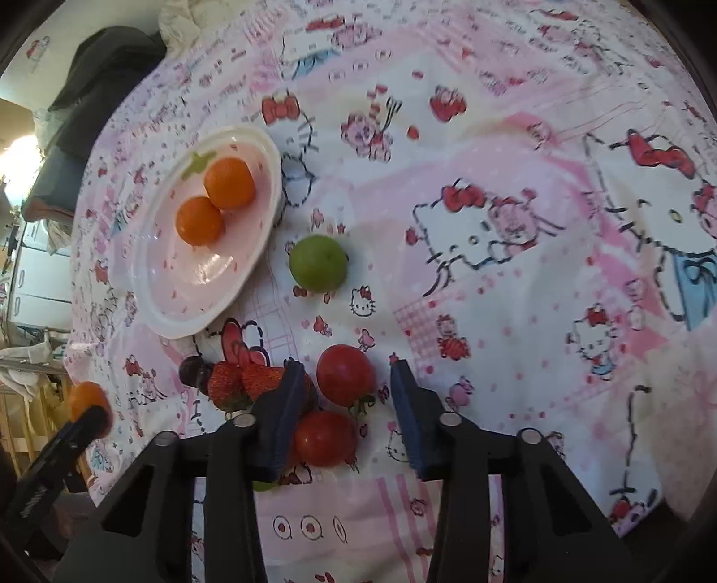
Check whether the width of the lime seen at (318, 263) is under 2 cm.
No
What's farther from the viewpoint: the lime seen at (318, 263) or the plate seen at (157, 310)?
The plate
